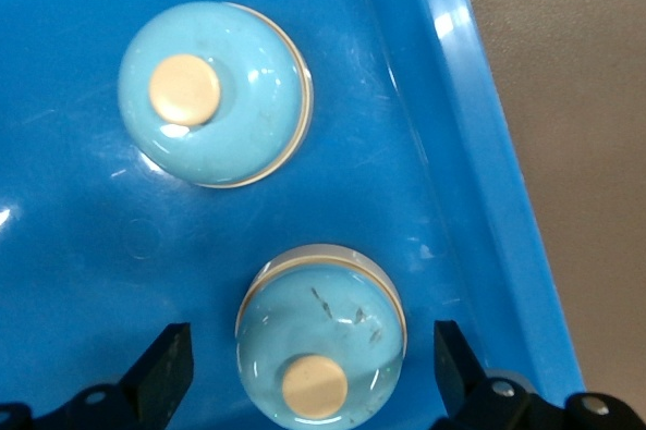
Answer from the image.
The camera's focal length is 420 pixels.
Compared with the jaws, the tray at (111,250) is off to the left.
The vertical component of the tray's offset from the gripper axis, in the wrist image, is 2.9 centimetres up.
In the gripper's forward direction, the gap from the tips to the tray measures 0.9 centimetres.
